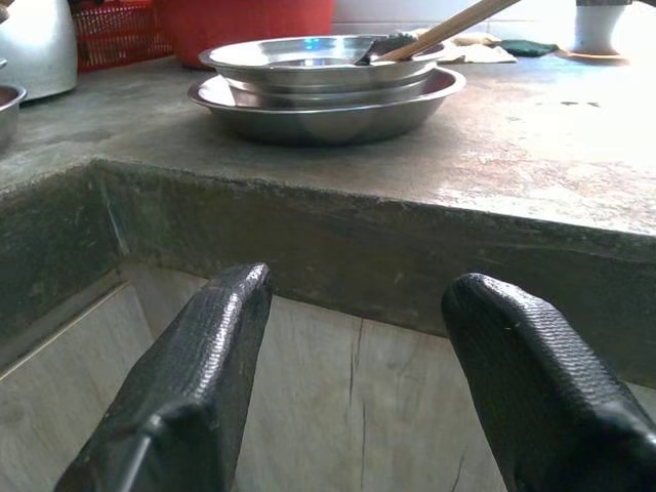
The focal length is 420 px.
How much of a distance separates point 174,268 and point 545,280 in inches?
8.63

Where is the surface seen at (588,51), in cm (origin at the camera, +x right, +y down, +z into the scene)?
(31.0, -23.6, 50.5)

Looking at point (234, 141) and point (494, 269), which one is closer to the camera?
point (494, 269)

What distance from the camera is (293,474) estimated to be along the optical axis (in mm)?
415

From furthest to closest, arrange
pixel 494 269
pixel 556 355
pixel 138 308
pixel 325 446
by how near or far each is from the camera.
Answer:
pixel 325 446, pixel 138 308, pixel 494 269, pixel 556 355

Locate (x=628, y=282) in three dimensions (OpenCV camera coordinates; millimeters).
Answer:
(117, 14, 165)

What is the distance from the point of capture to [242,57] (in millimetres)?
313

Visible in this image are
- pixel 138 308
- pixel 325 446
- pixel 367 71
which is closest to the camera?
pixel 367 71

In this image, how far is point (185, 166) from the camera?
23.5 cm

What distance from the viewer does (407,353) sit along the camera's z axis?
26.5cm

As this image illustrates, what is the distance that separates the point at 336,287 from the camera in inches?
8.96

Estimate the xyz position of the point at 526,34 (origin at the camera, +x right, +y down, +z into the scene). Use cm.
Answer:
(28.3, -31.1, 61.0)

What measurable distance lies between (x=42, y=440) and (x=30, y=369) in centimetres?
5.2

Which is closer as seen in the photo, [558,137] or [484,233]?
[484,233]

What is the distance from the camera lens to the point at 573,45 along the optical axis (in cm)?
51.2

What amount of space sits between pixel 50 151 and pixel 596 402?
1.034ft

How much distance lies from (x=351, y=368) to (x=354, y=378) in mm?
11

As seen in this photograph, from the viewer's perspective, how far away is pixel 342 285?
22.5cm

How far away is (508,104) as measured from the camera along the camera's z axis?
0.337 metres

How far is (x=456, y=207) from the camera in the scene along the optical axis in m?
0.180

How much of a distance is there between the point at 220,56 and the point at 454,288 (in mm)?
259

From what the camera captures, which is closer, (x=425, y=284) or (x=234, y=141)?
(x=425, y=284)

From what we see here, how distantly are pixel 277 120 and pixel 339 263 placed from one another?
3.36 inches
